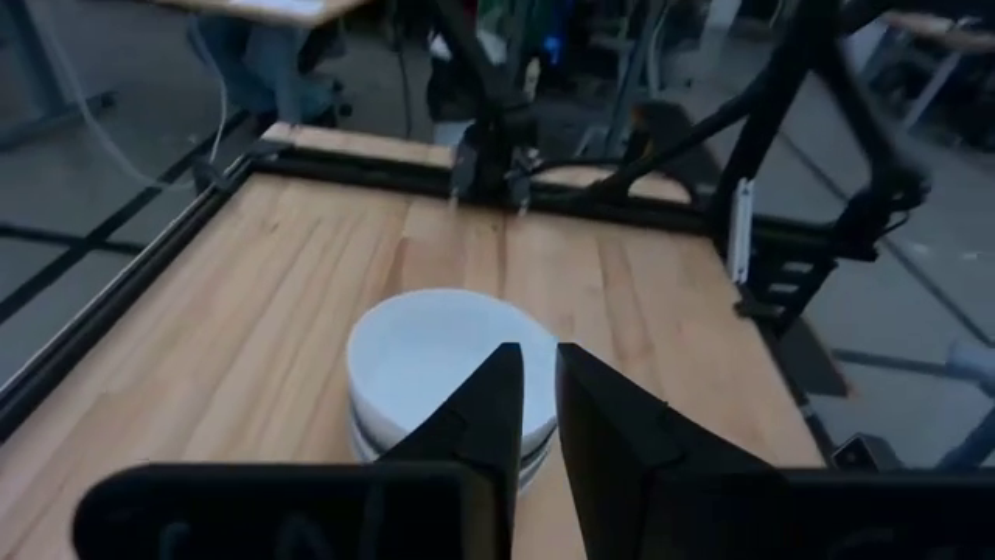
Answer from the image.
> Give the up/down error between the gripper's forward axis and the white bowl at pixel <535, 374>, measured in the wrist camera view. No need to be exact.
down 129 millimeters
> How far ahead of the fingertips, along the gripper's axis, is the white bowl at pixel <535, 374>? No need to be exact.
223 millimeters
